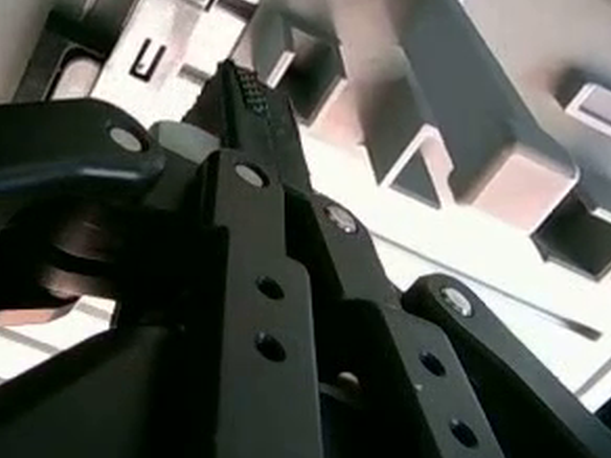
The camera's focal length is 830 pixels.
> Which is the closer of the two, point (x=421, y=266) or point (x=237, y=427)?
[1] point (x=237, y=427) [2] point (x=421, y=266)
[1]
> Which is the closer of the two, point (x=595, y=172) or point (x=570, y=419)?
[1] point (x=595, y=172) [2] point (x=570, y=419)
[2]
> Which is the closer of the two, point (x=442, y=17) or point (x=97, y=220)?
[1] point (x=97, y=220) [2] point (x=442, y=17)
[1]
> What's the distance from my viewpoint to point (x=417, y=59)?
[1] 670 mm [2] 357 mm [3] 102 mm [4] 190 mm
[2]
